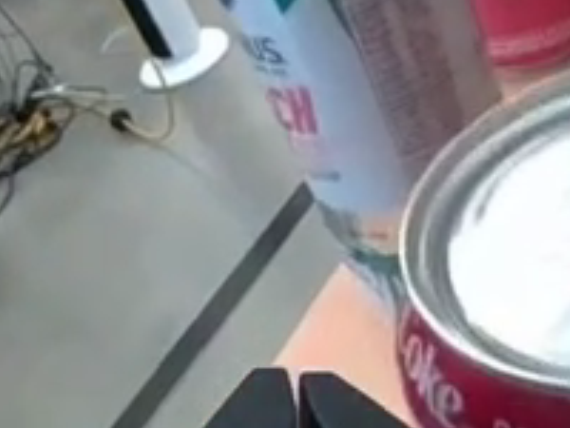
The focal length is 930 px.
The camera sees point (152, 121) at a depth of 2.62 meters.
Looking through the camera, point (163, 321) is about 1.96 meters away.
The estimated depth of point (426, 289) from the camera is 0.12 meters.
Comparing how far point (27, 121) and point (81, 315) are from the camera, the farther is point (27, 121).
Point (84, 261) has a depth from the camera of 2.24 meters.
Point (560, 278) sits 0.11 meters from the camera.
